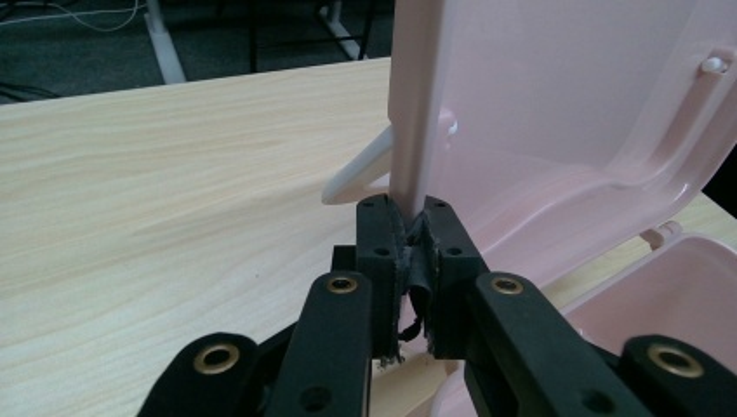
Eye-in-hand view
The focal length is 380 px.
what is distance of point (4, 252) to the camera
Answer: Somewhere near 255 millimeters.
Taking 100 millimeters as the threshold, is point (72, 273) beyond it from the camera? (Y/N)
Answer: Y.
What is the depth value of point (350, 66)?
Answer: Roughly 481 millimeters.
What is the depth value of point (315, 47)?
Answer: The camera is 1624 millimeters from point (315, 47).
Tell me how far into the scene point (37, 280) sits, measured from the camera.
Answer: It's roughly 248 millimeters from the lens.
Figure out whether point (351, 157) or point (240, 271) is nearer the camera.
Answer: Point (240, 271), it seems.
